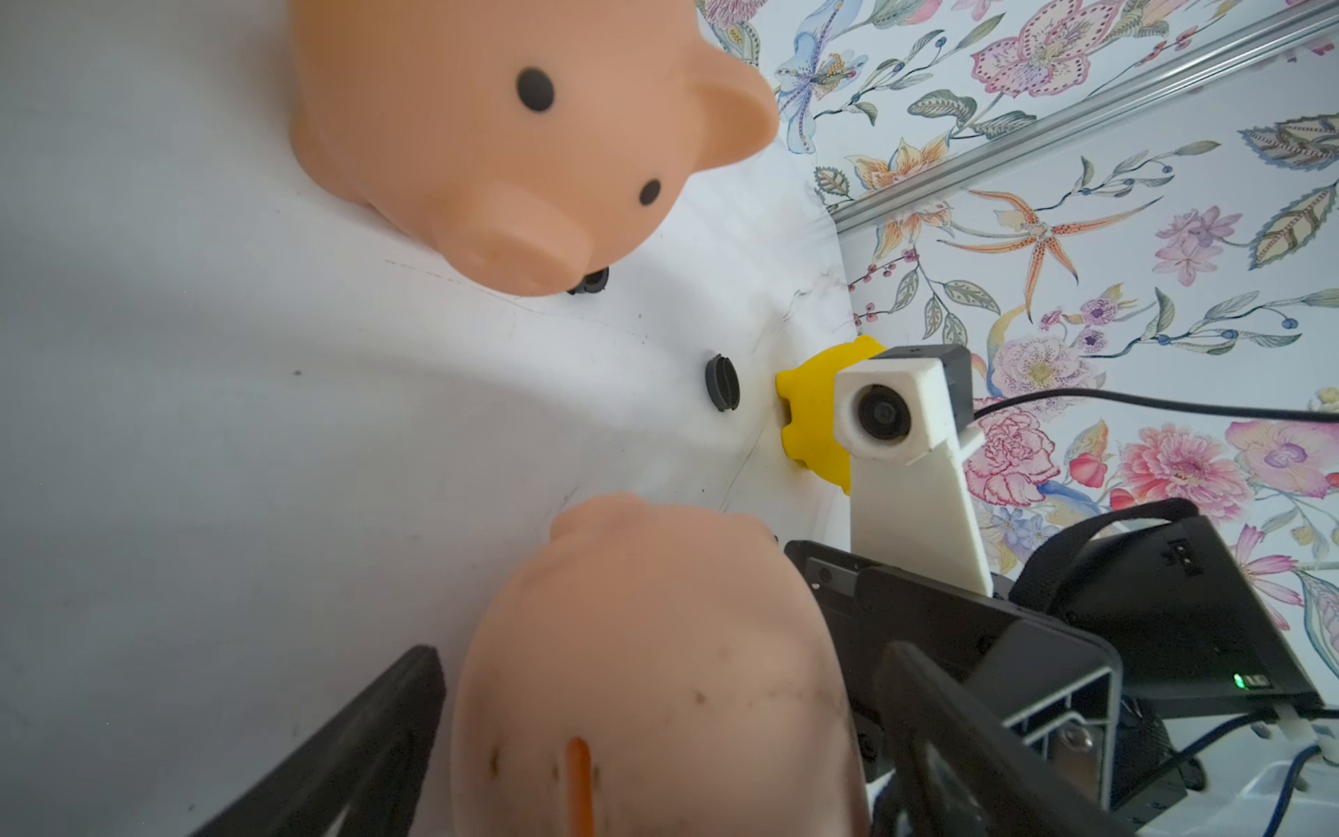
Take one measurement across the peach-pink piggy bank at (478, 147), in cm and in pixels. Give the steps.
Real size ≈ 12.5 cm
Edge pixels: (294, 147), (761, 147)
Apparent size = 761 - 294 = 467 px
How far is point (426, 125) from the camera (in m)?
0.094
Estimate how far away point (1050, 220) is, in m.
0.694
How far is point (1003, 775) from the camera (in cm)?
6.4
